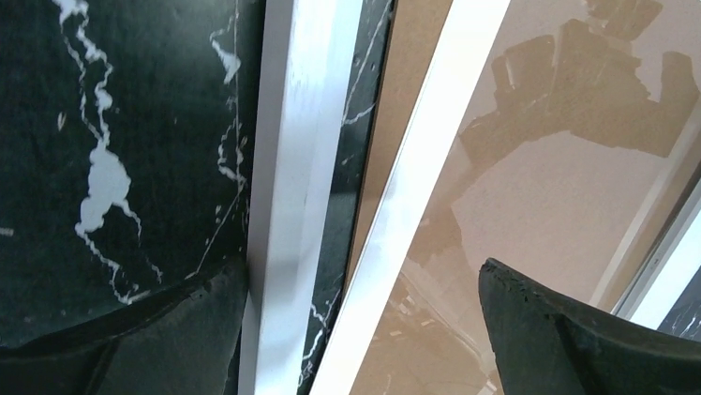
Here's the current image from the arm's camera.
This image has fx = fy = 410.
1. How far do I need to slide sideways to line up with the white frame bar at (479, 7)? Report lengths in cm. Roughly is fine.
4 centimeters to the right
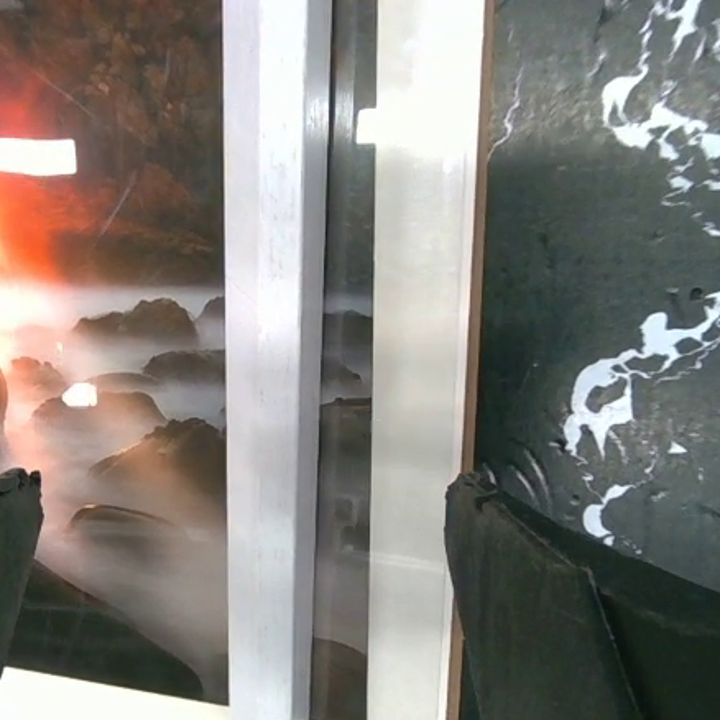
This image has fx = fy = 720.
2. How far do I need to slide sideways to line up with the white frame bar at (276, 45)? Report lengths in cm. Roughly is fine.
1 centimeter to the right
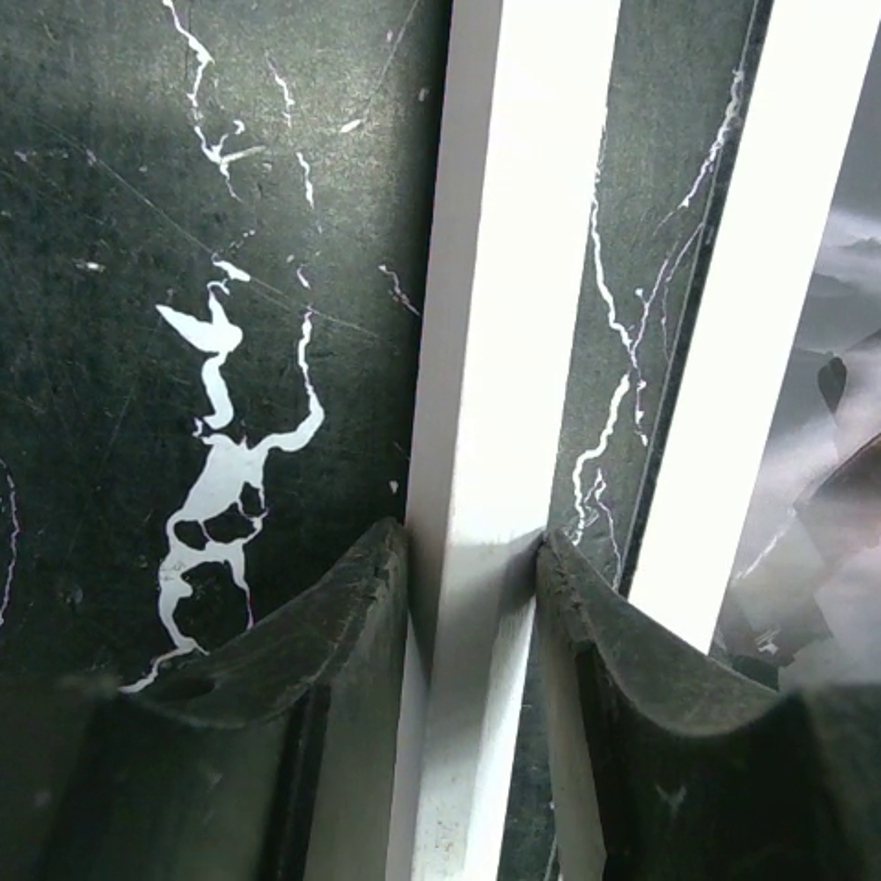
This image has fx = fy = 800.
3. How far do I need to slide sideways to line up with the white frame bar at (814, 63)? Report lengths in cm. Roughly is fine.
7 centimeters to the right
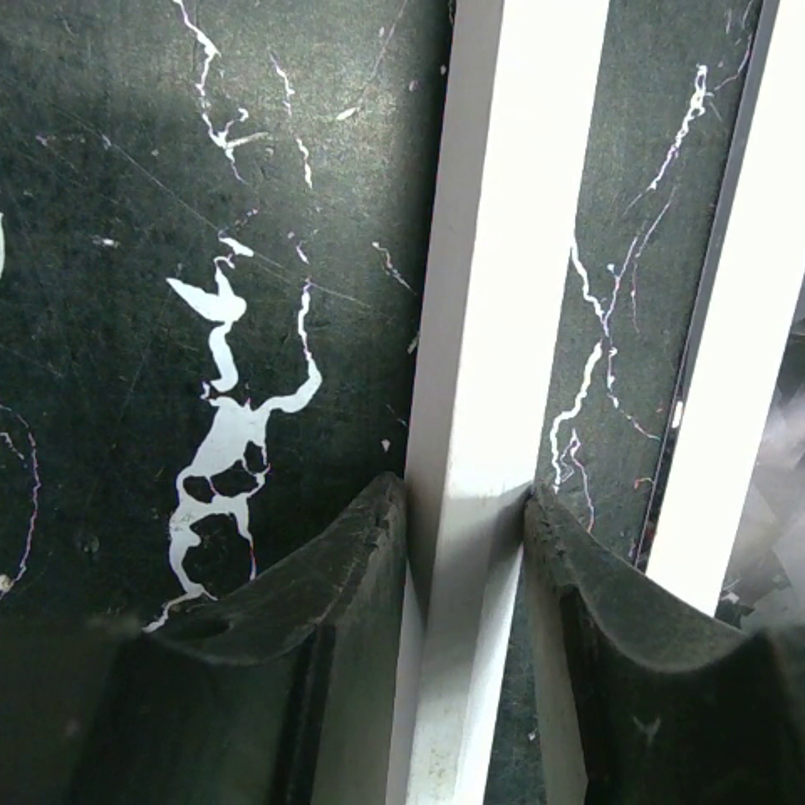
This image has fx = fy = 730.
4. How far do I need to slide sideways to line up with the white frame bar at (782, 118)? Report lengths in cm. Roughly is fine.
7 centimeters to the right
